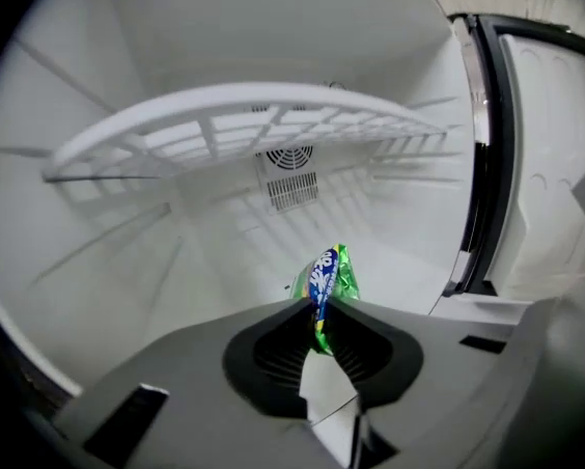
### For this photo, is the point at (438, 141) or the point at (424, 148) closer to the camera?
The point at (438, 141).

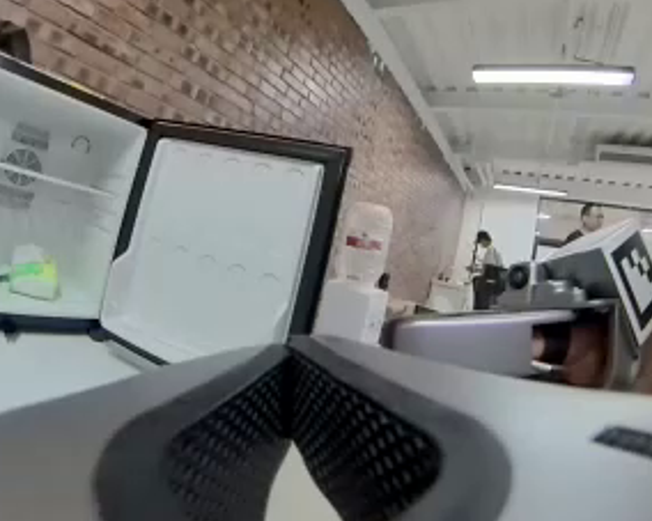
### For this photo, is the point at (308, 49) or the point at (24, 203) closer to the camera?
The point at (24, 203).

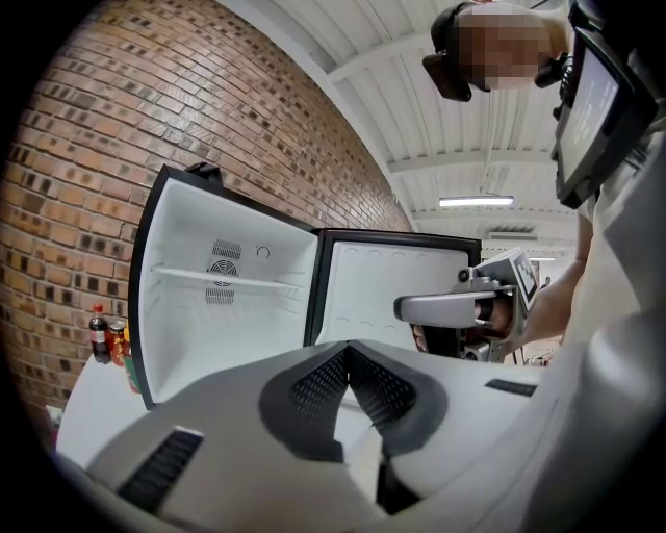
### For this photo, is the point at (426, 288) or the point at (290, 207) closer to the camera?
The point at (426, 288).

